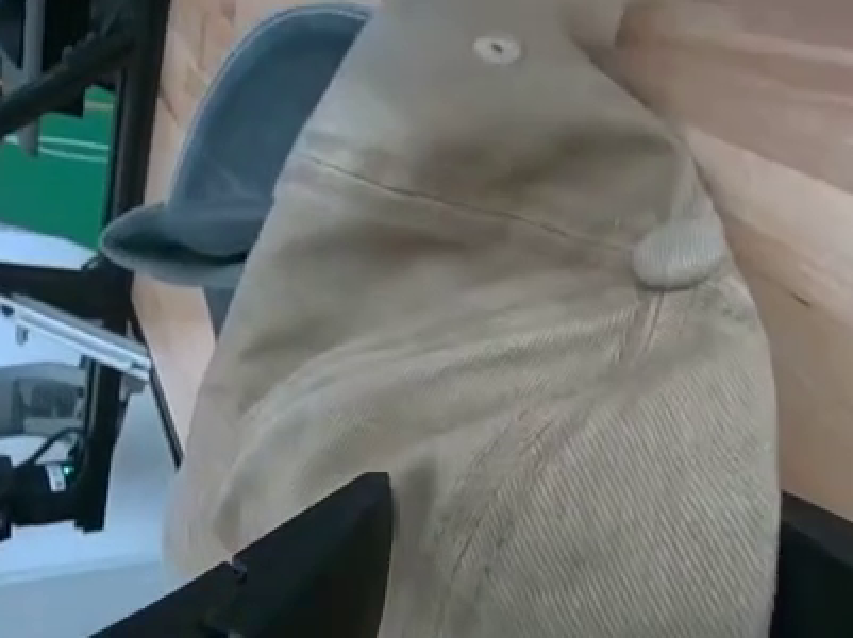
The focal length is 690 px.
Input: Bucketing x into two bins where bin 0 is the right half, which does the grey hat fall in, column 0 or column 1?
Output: Column 1
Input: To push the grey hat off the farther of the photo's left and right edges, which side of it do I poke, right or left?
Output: Left
